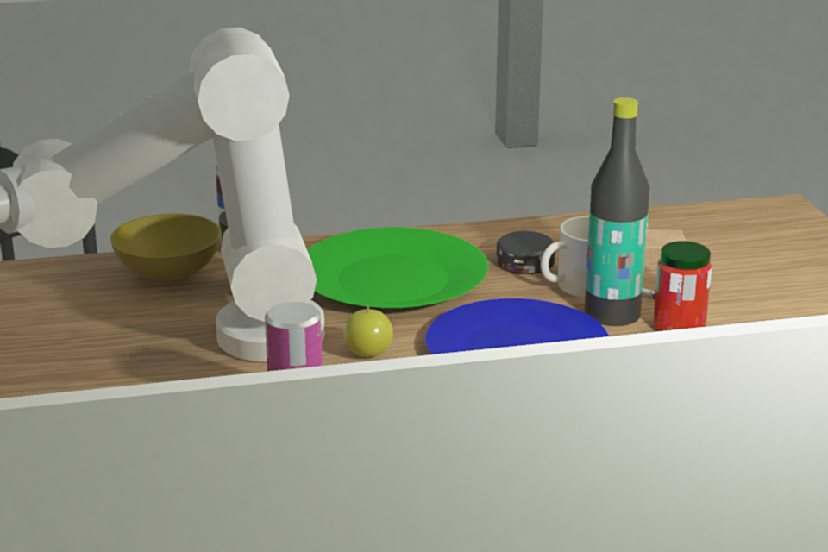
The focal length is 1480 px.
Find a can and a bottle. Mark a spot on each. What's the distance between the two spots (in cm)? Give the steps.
Can: at (523, 252), depth ≈ 210.5 cm
Bottle: at (617, 227), depth ≈ 191.3 cm
Gap in the image plane ≈ 11.1 cm
Depth gap = 210.5 − 191.3 = 19.2 cm
Total distance = √(gap in the image plane² + depth gap²) = √(11.1² + 19.2²) = 22.2 cm
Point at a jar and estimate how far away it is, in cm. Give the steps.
Pixel: (682, 286)
Edge pixels: (655, 284), (709, 289)
Span in pixels = √((709 − 655)² + (289 − 284)²) = 54 px
True span ≈ 6.8 cm
Depth = focal length × true span / span in pixels = 1480 × 6.8 / 54 = 186.4 cm
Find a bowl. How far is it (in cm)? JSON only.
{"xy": [166, 242], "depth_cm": 217.5}
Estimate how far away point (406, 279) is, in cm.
209.8
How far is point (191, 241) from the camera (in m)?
2.17
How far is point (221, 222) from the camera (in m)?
2.00
